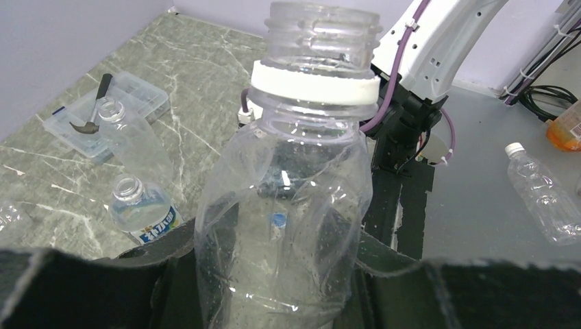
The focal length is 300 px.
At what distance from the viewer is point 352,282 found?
0.070m

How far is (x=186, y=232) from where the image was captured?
0.094 metres

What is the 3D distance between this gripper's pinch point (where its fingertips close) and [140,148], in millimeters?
370

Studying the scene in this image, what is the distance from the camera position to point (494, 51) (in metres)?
0.723

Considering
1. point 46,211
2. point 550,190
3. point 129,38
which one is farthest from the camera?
point 129,38

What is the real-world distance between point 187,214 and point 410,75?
41.5 centimetres

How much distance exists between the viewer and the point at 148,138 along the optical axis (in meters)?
0.449

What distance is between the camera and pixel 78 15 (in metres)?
0.654

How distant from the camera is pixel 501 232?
54.1cm

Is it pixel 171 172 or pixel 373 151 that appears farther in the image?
pixel 373 151

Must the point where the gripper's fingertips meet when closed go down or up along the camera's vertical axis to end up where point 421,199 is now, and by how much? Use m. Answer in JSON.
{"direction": "down", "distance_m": 0.047}

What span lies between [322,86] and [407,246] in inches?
20.09

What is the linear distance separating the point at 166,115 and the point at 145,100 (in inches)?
2.00

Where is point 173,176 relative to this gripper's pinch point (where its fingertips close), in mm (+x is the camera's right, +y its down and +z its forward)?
(-216, 2, 414)

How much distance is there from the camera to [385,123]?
0.394 m

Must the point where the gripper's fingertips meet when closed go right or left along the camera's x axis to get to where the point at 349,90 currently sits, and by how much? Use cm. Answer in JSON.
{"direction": "right", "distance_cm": 2.0}

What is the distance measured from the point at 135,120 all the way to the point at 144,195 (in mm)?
131

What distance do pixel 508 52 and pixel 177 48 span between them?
84.3cm

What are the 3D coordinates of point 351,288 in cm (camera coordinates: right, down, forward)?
(1.5, 2.9, 7.0)

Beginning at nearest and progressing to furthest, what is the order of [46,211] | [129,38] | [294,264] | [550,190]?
[294,264] → [46,211] → [550,190] → [129,38]

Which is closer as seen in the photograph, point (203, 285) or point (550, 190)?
point (203, 285)

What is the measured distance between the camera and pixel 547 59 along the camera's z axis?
0.672 m

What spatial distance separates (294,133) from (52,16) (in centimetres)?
78.3

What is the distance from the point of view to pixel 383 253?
80 mm

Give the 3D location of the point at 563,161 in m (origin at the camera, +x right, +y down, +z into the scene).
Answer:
(0.612, -0.011, 0.654)

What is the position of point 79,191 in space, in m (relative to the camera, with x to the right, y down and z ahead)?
(-0.380, 0.045, 0.530)

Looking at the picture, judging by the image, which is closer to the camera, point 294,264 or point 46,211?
point 294,264
